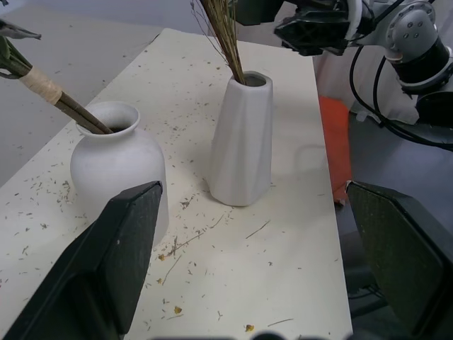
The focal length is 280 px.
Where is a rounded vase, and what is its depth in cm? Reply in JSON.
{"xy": [117, 166], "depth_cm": 20.6}
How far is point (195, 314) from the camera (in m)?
0.242
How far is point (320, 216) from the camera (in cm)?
33.3
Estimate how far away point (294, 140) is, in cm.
43.7
